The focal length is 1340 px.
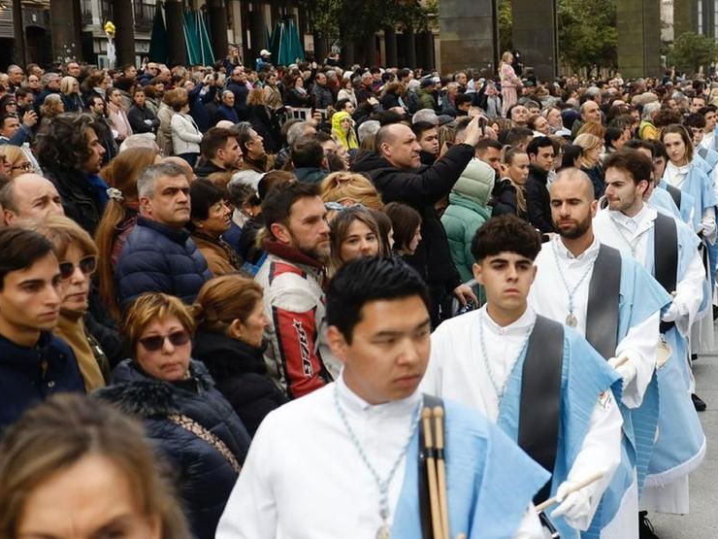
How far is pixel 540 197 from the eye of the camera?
9.36 metres

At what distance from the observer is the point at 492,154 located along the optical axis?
29.1 ft

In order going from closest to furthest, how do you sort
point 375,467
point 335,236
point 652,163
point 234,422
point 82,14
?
1. point 375,467
2. point 234,422
3. point 335,236
4. point 652,163
5. point 82,14

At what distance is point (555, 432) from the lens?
13.8 feet

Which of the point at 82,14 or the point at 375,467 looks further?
the point at 82,14

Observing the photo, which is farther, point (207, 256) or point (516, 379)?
point (207, 256)

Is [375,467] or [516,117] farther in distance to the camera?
[516,117]

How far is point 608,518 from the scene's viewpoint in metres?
4.91

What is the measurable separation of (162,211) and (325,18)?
3612 cm

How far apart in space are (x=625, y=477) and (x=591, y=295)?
86 cm

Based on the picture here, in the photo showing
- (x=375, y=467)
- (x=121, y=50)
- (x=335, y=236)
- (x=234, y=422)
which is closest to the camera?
(x=375, y=467)

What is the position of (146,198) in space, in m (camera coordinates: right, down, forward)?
(-0.90, -0.30, 6.05)

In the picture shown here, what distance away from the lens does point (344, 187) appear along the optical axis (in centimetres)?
671

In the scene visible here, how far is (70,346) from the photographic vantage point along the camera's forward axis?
183 inches

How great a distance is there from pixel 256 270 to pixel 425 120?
196 inches

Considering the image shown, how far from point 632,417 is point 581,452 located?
1.77 metres

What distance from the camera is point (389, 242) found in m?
6.12

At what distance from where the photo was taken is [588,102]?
1626 centimetres

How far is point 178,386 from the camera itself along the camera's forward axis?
425 centimetres

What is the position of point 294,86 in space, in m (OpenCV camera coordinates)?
(-0.98, -2.90, 21.88)

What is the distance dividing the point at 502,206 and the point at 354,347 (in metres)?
5.53

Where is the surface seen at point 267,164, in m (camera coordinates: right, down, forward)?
(-0.65, -0.77, 10.15)

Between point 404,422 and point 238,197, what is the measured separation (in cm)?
494
